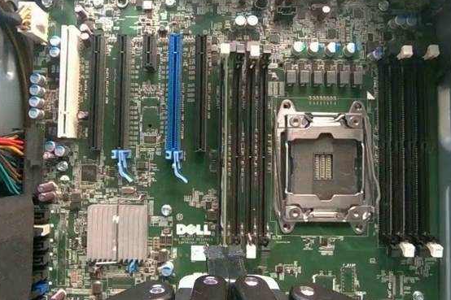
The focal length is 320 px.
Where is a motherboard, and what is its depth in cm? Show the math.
Pixel: (240, 115)
Opposite edges: (44, 149), (434, 144)
Size in the image = √((434 − 44)² + (149 − 144)²) = 390 px
Real size ≈ 30.4 cm
Distance = focal length × real size / size in the image = 320 × 30.4 / 390 = 24.9 cm
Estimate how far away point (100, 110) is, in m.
0.249
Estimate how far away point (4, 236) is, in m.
0.195
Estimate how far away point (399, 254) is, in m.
0.229
